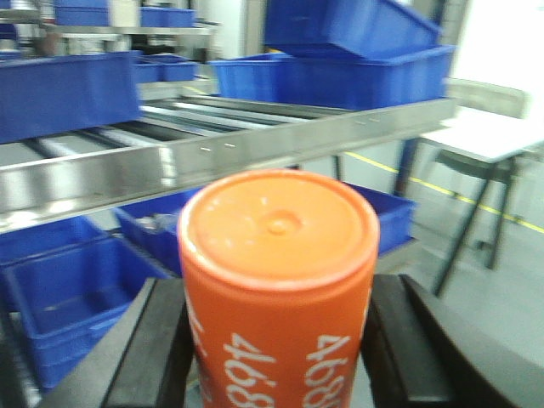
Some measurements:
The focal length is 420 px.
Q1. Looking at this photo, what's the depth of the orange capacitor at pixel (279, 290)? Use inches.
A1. 3.0 in

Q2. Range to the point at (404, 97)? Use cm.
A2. 131.3 cm

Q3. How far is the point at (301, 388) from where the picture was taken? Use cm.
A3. 9.1 cm

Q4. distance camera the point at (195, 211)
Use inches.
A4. 3.8 in

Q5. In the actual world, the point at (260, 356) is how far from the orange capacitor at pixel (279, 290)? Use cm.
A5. 1.8 cm

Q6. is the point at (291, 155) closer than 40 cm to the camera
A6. nope

